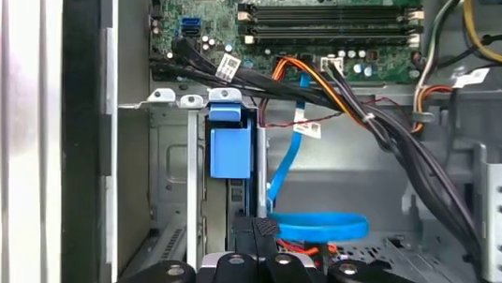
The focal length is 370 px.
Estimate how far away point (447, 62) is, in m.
0.340
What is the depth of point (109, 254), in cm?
19.2
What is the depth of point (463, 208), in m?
0.230
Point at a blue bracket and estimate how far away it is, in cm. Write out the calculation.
Pixel: (229, 143)
Endpoints: (230, 102), (230, 178)
Apparent size = 178 - 102 = 76 px
Real size ≈ 4.1 cm
Depth = focal length × real size / apparent size = 370 × 4.1 / 76 = 20.0 cm
